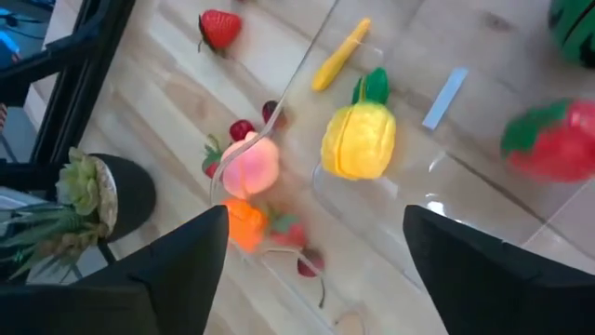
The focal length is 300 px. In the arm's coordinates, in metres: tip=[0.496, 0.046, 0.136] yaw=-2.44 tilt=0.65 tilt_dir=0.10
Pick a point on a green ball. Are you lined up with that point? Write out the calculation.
Green ball: at (571, 18)
Where the gripper would land, going straight down: (409, 190)
Error right in the picture ~ 0.081 m
Error up in the picture ~ 0.087 m
Picture right, in the arm's axes = (cos(yaw), sin(yaw)) = (cos(-2.44), sin(-2.44)) = (-0.764, -0.645)
Picture up, in the arm's axes = (-sin(yaw), cos(yaw)) = (0.645, -0.764)
Move = error right * picture right + error up * picture up = 0.081 * (-0.764, -0.645) + 0.087 * (0.645, -0.764) = (-0.006, -0.119) m
Goal = tip + move = (0.496, 0.046) + (-0.006, -0.119) = (0.490, -0.073) m
Distance to move = sqrt((-0.006)**2 + (-0.119)**2) = 0.119 m
Lined up (within 0.02 m)? 0.119 >= 0.02, so no
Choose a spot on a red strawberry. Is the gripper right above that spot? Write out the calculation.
Red strawberry: at (219, 23)
Where the gripper would land, going straight down: (409, 190)
Error right in the picture ~ -0.165 m
Error up in the picture ~ 0.150 m
Picture right, in the arm's axes = (cos(yaw), sin(yaw)) = (cos(-2.44), sin(-2.44)) = (-0.764, -0.645)
Picture up, in the arm's axes = (-sin(yaw), cos(yaw)) = (0.645, -0.764)
Move = error right * picture right + error up * picture up = -0.165 * (-0.764, -0.645) + 0.150 * (0.645, -0.764) = (0.223, -0.008) m
Goal = tip + move = (0.496, 0.046) + (0.223, -0.008) = (0.719, 0.038) m
Distance to move = sqrt(0.223**2 + (-0.008)**2) = 0.223 m
Lined up (within 0.02 m)? 0.223 >= 0.02, so no
